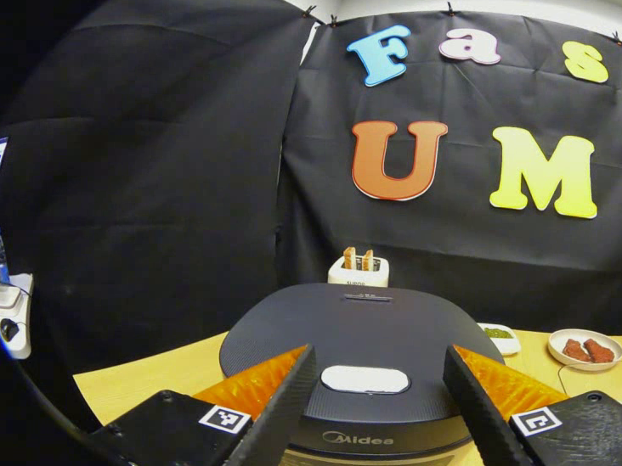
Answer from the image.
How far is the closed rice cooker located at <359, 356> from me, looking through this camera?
16.0 centimeters.
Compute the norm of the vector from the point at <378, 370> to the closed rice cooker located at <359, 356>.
2.0 centimeters.
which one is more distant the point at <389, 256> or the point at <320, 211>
The point at <320, 211>.
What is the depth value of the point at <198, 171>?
76.4 centimeters.
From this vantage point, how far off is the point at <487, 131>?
60.9 centimeters.
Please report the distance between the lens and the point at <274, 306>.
23.6 centimeters.
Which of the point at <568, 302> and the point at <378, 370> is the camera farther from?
The point at <568, 302>.
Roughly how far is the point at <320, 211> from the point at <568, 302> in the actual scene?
81.0 centimeters.
